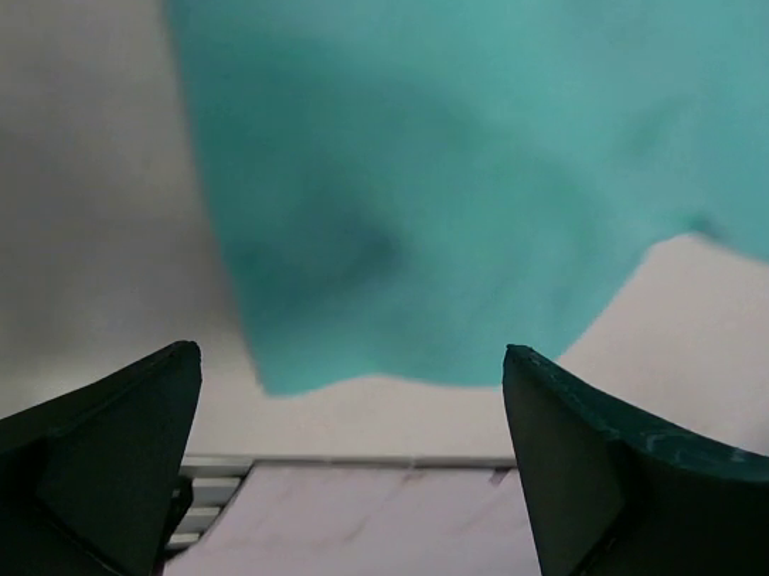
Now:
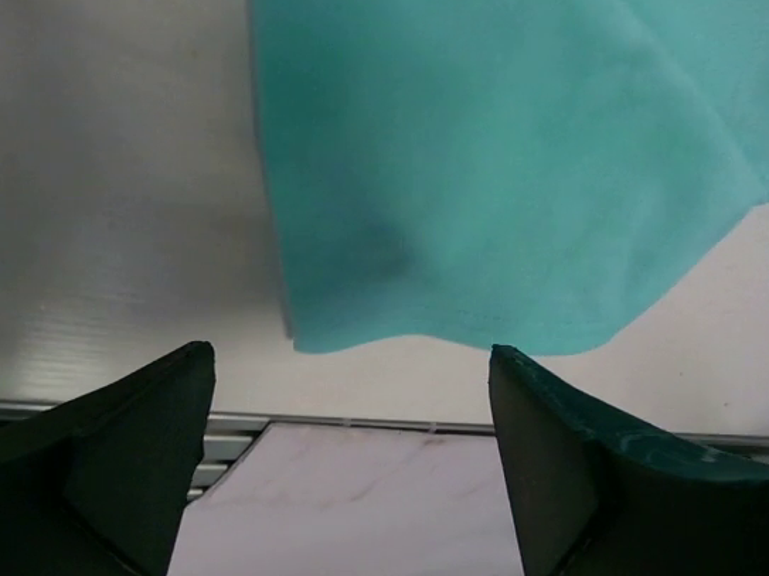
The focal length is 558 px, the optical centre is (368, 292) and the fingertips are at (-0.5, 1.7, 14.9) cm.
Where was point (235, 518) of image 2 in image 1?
[233, 563]
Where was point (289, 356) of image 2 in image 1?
[261, 402]
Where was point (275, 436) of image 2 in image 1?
[260, 477]
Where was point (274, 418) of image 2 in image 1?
[257, 459]
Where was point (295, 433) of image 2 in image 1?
[279, 473]
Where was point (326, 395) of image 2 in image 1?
[303, 436]
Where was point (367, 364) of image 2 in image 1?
[336, 404]
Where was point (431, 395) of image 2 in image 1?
[402, 433]
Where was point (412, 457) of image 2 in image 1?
[396, 493]
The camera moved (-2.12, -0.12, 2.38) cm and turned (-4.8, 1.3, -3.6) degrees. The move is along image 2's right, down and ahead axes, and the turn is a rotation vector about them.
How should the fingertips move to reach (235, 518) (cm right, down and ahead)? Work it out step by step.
In image 1: (233, 563)
Lens distortion: small
Corrected for the turn = (233, 563) rotated by (4.8, -1.3, 3.6) degrees = (210, 500)
Shift in x = 210 - 235 = -25 px
Pixels from centre = 210 - 368 = -158 px
Depth = (focal length × move right - pixels from centre × move ahead) / shift = (558 × (-2.12) - (-158) × 2.38) / (-25) = (-1182.96 - (-376.04)) / (-25) = -806.92 / (-25) = 32.3 cm
Right of the camera ≈ -7.7 cm
Down from the camera ≈ 13.2 cm
Offset = (right, down, depth) - fingertips = (-7.7, 13.2, 32.3) - (-0.5, 1.7, 14.9) = (-7.2, 11.5, 17.4) cm
Between the fingers? no
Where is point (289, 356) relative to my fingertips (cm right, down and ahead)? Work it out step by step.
In image 1: (261, 402)
Lens distortion: small
Corrected for the turn = (261, 402) rotated by (4.8, -1.3, 3.6) degrees = (244, 347)
Shift in x = 244 - 289 = -45 px
Pixels from centre = 244 - 368 = -124 px
Depth = (focal length × move right - pixels from centre × move ahead) / shift = (558 × (-2.12) - (-124) × 2.38) / (-45) = (-1182.96 - (-295.12)) / (-45) = -887.84 / (-45) = 19.7 cm
Right of the camera = (x - centre x) × depth / focal length = (289 - 368) × 19.7 / 558 = -2.8 cm
Down from the camera = (y - centre y) × depth / focal length = (356 - 292) × 19.7 / 558 = 2.3 cm
Offset = (right, down, depth) - fingertips = (-2.8, 2.3, 19.7) - (-0.5, 1.7, 14.9) = (-2.3, 0.6, 4.8) cm
Between the fingers? no
